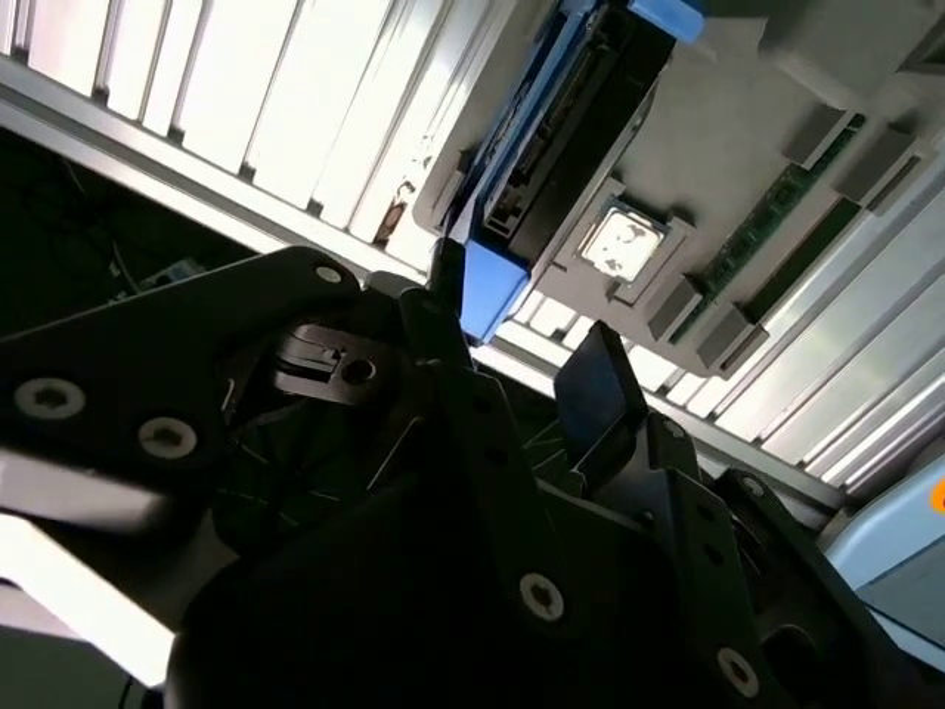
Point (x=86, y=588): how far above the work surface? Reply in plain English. Measured up from the work surface, point (x=86, y=588) is at 0.275 metres.
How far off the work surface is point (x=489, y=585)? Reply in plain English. Measured up from the work surface, point (x=489, y=585) is at 0.271 metres.
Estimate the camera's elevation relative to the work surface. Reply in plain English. The camera is 0.313 metres above the work surface.
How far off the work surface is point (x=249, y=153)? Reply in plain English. Measured up from the work surface, point (x=249, y=153) is at 0.000 metres.
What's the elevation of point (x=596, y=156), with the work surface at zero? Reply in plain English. Point (x=596, y=156) is 0.154 metres above the work surface.
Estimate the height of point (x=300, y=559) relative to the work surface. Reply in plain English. Relative to the work surface, the height of point (x=300, y=559) is 0.270 metres.
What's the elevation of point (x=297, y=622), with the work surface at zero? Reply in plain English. Relative to the work surface, the height of point (x=297, y=622) is 0.277 metres.
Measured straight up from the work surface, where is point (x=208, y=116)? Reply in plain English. Measured up from the work surface, point (x=208, y=116) is at 0.000 metres.
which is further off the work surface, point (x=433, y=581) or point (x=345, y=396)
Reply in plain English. Of point (x=433, y=581) and point (x=345, y=396), point (x=433, y=581) is higher.
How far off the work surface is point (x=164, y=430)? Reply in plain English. Relative to the work surface, the height of point (x=164, y=430) is 0.262 metres.
